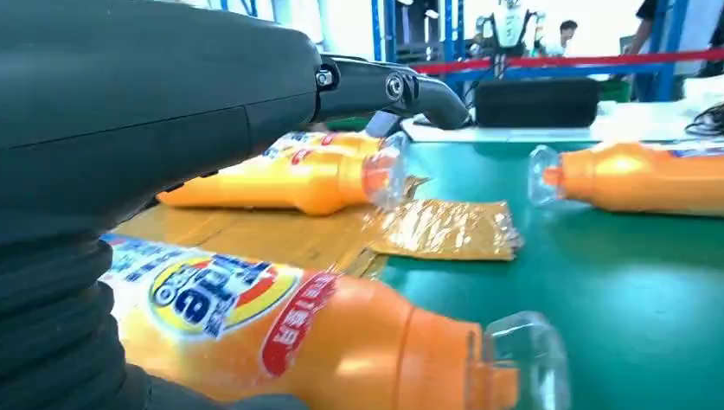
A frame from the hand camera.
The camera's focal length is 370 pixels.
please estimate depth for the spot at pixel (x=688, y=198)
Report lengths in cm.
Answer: about 32.1 cm
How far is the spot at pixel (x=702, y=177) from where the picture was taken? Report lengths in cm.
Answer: about 31.4 cm
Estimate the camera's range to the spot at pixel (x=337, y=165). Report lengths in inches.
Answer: about 16.0 in
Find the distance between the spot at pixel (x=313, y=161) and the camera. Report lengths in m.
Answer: about 0.408 m
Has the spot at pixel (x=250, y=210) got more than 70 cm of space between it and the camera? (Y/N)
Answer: N
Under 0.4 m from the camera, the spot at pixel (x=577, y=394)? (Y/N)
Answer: Y
